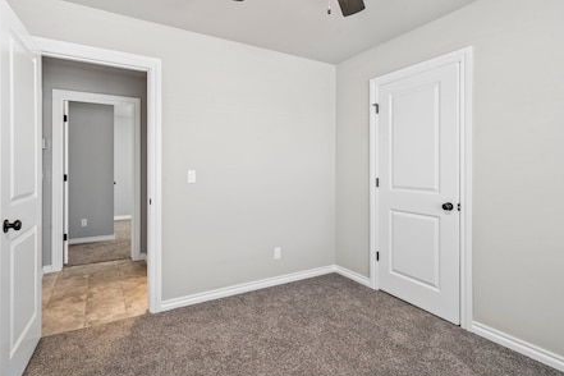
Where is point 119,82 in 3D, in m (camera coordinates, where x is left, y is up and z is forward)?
(2.02, 1.32, 3.71)

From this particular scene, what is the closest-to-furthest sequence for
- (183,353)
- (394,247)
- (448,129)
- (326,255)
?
(183,353)
(448,129)
(394,247)
(326,255)

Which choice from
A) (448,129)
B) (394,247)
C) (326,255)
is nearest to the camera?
(448,129)

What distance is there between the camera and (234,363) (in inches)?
78.8

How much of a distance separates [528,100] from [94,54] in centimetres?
309

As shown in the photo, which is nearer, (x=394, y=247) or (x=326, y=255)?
(x=394, y=247)

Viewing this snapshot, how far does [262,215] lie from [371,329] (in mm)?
1399

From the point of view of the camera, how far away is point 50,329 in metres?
2.35

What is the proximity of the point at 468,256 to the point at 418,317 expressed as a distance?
645 mm

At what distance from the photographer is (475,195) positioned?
2403mm

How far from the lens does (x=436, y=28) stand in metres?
2.55

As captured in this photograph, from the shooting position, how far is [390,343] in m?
2.28

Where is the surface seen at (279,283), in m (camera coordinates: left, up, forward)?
(0.04, -0.98, 3.33)

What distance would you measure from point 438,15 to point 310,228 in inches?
90.8

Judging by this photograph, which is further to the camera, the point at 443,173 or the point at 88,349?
the point at 443,173

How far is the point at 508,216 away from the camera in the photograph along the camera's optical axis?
2235 mm

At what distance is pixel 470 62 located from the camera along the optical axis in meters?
2.36

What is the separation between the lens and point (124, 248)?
4.75 m

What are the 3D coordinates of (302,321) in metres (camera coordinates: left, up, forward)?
(-0.15, -1.05, 2.55)

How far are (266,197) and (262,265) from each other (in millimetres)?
690

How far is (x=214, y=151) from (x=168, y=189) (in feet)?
1.80

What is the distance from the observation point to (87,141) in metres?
4.80
